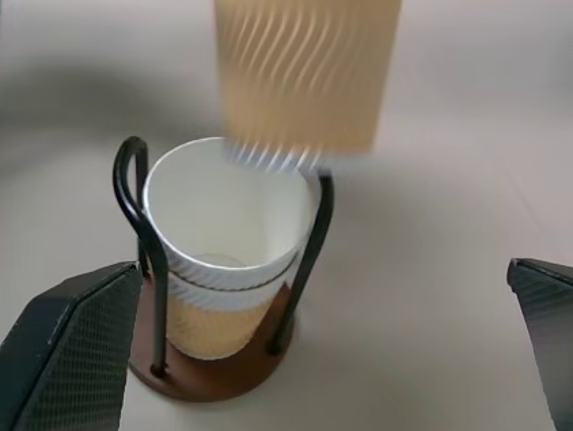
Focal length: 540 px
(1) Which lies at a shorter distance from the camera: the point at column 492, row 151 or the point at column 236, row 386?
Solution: The point at column 236, row 386.
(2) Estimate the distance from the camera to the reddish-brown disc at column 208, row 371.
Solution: Around 28.7 cm.
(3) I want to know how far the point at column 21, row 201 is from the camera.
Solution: Around 33.7 cm.
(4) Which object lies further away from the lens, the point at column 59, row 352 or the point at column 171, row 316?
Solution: The point at column 171, row 316.
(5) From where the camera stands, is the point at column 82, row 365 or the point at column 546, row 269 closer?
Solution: The point at column 82, row 365.
